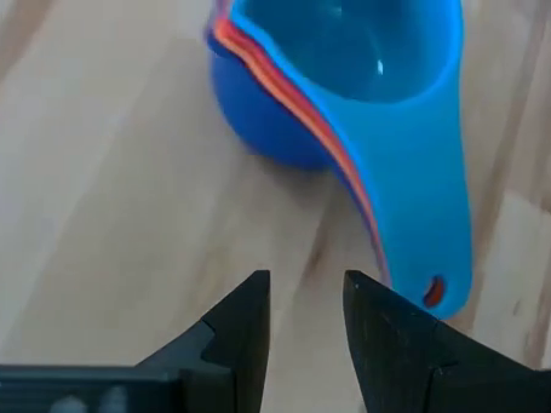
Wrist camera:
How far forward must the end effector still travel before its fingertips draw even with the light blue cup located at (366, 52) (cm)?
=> 6.8 centimetres.
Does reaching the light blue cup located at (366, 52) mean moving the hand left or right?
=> Right.
